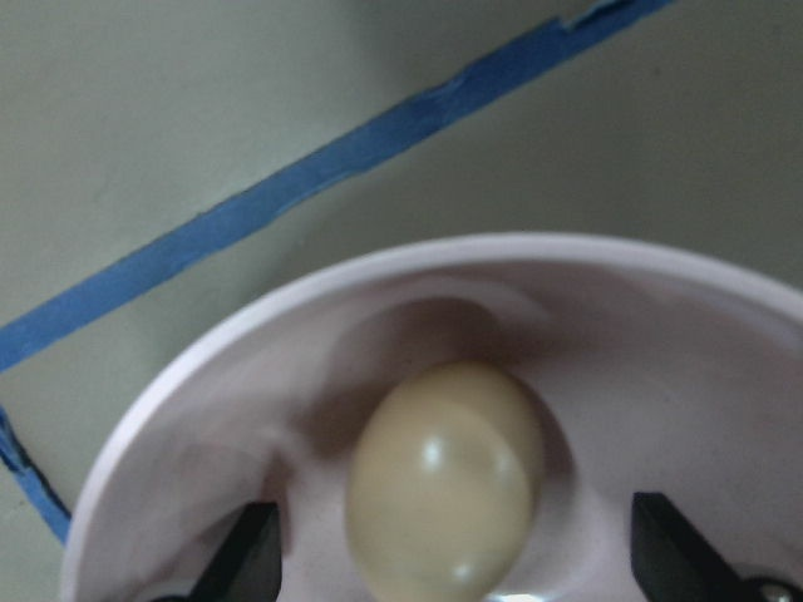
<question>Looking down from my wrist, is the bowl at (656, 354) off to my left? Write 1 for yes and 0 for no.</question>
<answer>0</answer>
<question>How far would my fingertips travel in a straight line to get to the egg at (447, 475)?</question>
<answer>around 4.1 cm</answer>
